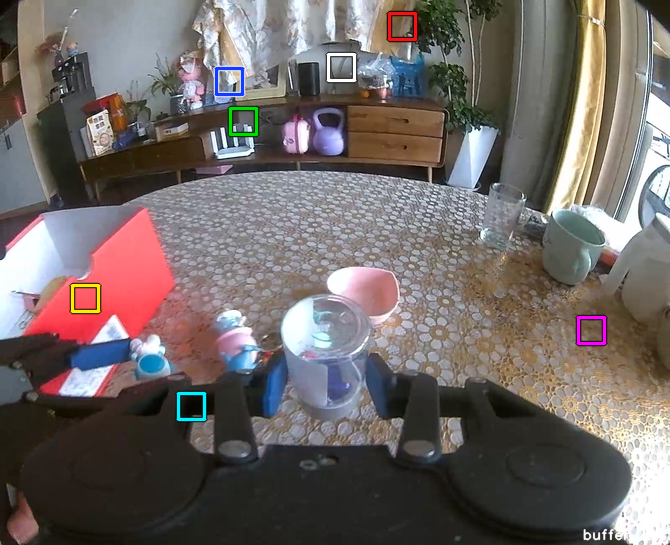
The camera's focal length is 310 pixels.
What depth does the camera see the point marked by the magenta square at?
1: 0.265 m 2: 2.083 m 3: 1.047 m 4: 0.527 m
1
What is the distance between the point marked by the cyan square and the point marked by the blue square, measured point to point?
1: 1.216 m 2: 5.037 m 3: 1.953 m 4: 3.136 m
3
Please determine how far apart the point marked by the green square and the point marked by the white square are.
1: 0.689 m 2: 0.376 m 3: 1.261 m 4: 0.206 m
1
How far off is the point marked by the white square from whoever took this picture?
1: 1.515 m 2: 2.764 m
1
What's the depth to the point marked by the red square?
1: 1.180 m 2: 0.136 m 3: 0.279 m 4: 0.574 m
1
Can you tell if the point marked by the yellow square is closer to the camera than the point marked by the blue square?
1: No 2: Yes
2
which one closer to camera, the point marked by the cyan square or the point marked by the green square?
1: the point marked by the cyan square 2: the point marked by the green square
1
